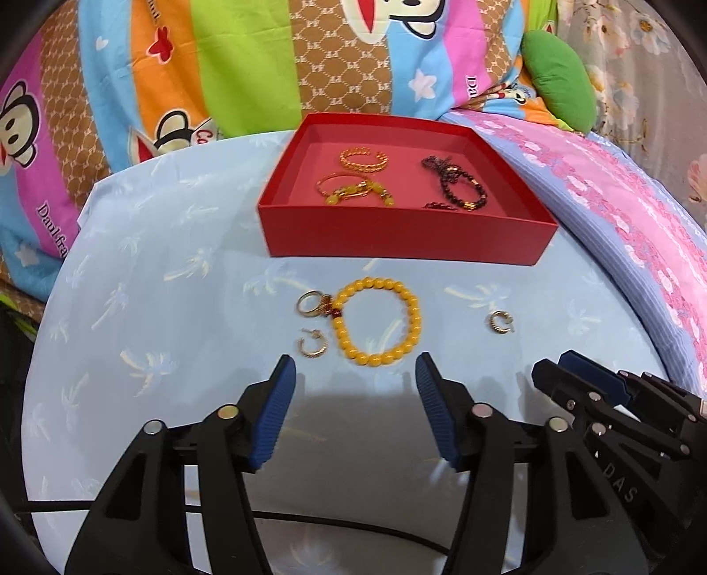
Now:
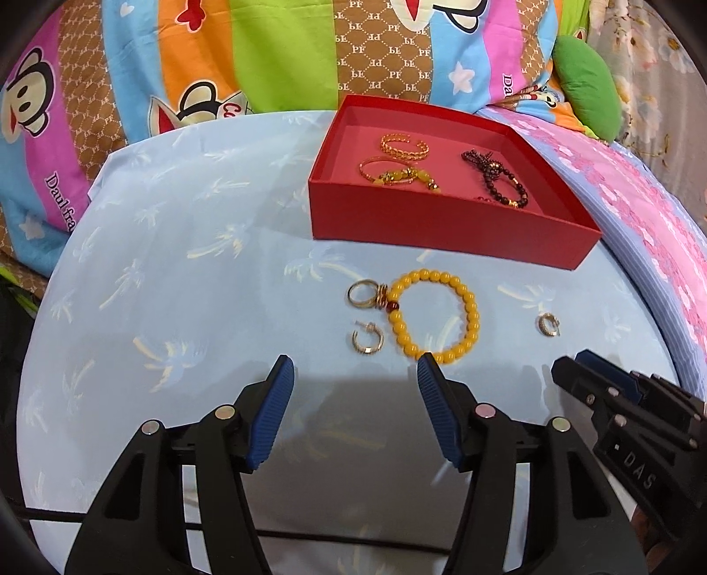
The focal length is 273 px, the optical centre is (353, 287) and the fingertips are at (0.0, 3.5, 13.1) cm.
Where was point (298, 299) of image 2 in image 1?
[255, 312]
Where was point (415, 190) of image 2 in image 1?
[364, 204]
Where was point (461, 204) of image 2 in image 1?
[411, 213]
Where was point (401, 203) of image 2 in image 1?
[350, 218]
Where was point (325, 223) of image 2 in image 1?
[280, 242]
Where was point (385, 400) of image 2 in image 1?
[327, 398]
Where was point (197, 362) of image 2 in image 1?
[173, 369]
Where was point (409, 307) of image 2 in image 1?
[351, 314]
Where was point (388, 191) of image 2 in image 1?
[337, 208]
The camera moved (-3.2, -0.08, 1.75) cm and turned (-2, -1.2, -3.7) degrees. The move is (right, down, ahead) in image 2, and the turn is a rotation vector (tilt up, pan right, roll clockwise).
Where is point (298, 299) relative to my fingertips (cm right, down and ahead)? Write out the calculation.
Match in image 1: (255, 312)
Lens distortion: too large to triangulate
Depth: about 16.6 cm
Right of the camera = (x - centre x) * depth / focal length = (298 - 353) * 16.6 / 273 = -3.3 cm
Down from the camera = (y - centre y) * depth / focal length = (299 - 287) * 16.6 / 273 = 0.7 cm
From the fingertips = (right, down, depth) - fingertips = (-3.3, 0.7, 16.6) - (0.0, 3.5, 13.1) = (-3.3, -2.8, 3.5) cm
Between the fingers? no
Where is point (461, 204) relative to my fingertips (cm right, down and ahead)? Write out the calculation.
Match in image 1: (411, 213)
Lens distortion: too large to triangulate
Depth: about 15.9 cm
Right of the camera: about 6.9 cm
Down from the camera: about -5.3 cm
From the fingertips = (right, down, depth) - fingertips = (6.9, -5.3, 15.9) - (0.0, 3.5, 13.1) = (6.9, -8.8, 2.8) cm
Between the fingers? no
